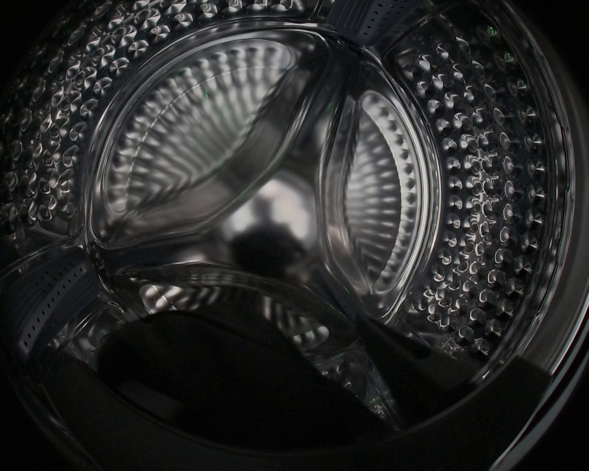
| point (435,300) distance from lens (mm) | 175 |
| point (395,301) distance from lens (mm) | 226 |
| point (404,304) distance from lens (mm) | 220 |
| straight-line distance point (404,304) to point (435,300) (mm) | 54 |
